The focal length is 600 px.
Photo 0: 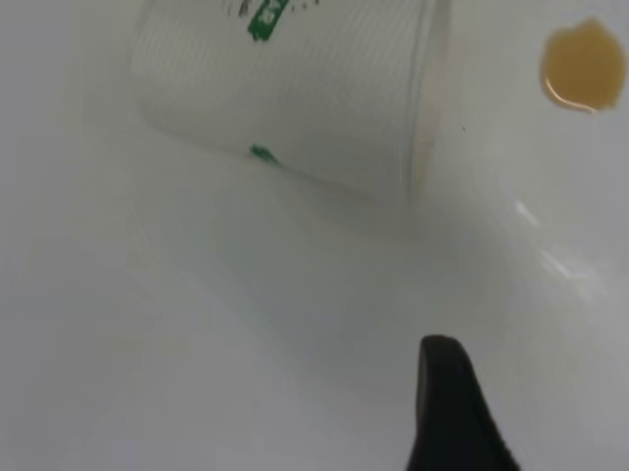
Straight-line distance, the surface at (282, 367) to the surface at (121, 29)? About 195 mm, straight-line.
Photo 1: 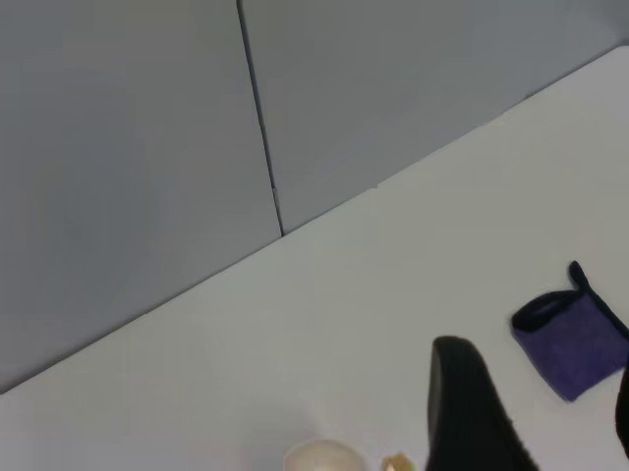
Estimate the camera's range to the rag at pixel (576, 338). Roughly 699 mm.
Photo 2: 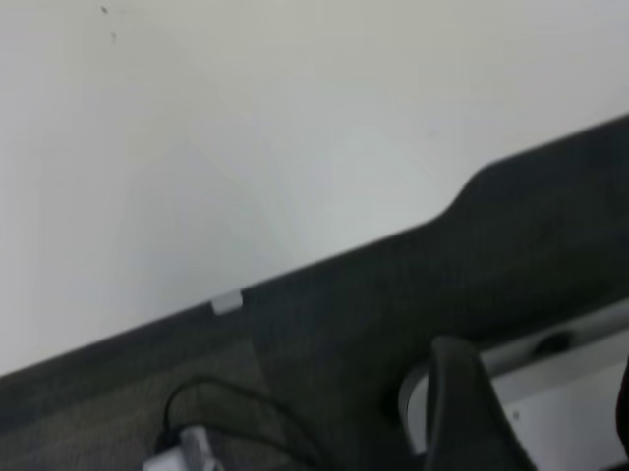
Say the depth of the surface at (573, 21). 470 mm.
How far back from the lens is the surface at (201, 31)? Maybe 464 mm.
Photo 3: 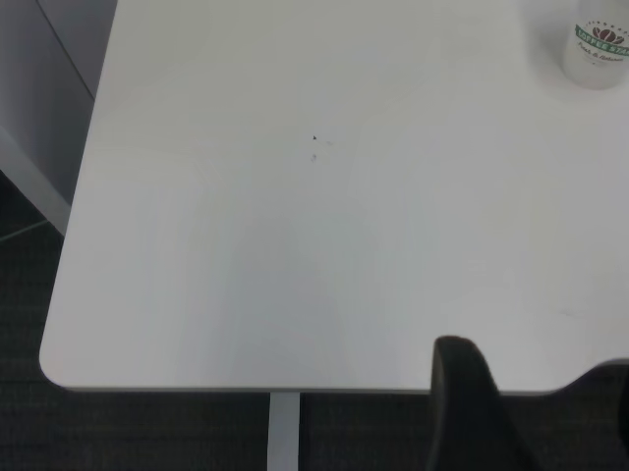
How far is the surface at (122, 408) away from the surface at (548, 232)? About 1019 mm apart.
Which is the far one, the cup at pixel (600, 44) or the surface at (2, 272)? My answer is the surface at (2, 272).
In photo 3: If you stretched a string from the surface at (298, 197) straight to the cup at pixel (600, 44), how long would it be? My estimate is 297 mm.
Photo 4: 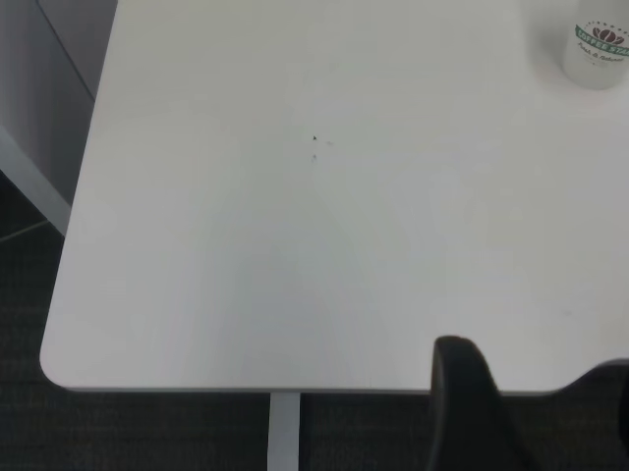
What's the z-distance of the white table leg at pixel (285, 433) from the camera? 1202 mm, roughly.
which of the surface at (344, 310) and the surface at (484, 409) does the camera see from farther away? The surface at (344, 310) is deeper.
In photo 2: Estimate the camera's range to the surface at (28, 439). About 1182 mm from the camera.
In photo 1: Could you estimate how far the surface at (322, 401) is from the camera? It's roughly 681 mm from the lens.
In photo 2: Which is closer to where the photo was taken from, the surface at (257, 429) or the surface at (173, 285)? Should be the surface at (173, 285).
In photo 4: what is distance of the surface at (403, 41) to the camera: Roughly 612 mm.
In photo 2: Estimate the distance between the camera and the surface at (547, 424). Somewhere near 1038 mm.
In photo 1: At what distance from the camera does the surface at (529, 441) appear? I'd estimate 660 mm.
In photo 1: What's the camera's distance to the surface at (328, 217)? Approximately 788 mm.
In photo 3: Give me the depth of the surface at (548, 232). It's 514 mm away.
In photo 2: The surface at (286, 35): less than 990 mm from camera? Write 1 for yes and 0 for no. 1
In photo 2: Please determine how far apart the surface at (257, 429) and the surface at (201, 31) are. Looks like 917 mm.
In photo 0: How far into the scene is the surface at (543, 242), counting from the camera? Estimated at 296 mm.
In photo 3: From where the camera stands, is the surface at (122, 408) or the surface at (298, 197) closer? It looks like the surface at (298, 197) is nearer.
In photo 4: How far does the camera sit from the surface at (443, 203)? 530 mm from the camera.
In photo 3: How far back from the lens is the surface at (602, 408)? About 1218 mm from the camera.
